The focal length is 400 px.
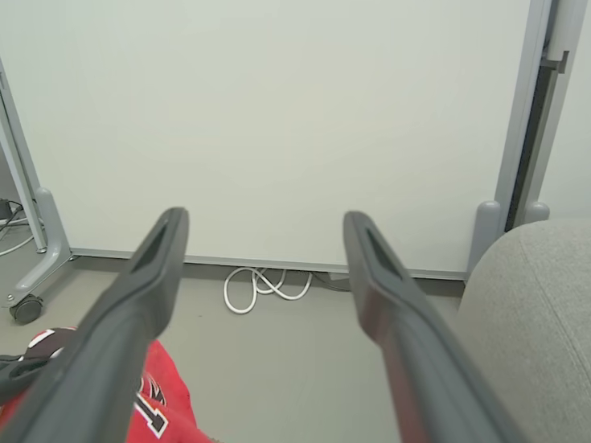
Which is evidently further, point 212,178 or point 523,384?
point 212,178

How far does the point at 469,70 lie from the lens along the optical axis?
2.071 ft

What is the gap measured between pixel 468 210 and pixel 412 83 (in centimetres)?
26.4

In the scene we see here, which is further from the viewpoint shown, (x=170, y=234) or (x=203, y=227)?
(x=203, y=227)

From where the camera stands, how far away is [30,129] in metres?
0.797

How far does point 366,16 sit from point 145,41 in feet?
1.277

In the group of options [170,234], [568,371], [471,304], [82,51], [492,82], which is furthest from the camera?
[82,51]

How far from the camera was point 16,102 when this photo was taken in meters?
0.769

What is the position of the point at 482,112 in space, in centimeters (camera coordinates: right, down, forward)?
(30.9, -18.3, 66.1)

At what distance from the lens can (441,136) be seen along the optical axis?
69.0 centimetres

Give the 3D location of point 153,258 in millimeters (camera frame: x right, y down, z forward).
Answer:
(-31, 8, 85)

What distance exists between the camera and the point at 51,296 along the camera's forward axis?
0.903 metres

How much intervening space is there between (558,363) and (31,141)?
3.179ft

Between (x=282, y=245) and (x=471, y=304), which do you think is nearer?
(x=471, y=304)

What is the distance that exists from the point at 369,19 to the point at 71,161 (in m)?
0.673

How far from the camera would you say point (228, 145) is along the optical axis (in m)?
0.753

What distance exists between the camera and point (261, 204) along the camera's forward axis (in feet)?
2.646

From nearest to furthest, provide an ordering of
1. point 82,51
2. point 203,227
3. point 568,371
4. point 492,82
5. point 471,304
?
point 568,371
point 471,304
point 492,82
point 82,51
point 203,227

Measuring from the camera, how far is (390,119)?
0.687 metres

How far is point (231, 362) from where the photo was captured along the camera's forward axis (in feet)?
2.387

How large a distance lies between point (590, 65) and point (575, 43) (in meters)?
0.044

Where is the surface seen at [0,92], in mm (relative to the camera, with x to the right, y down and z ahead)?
(-631, -274, 770)

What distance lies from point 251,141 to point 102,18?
348 millimetres
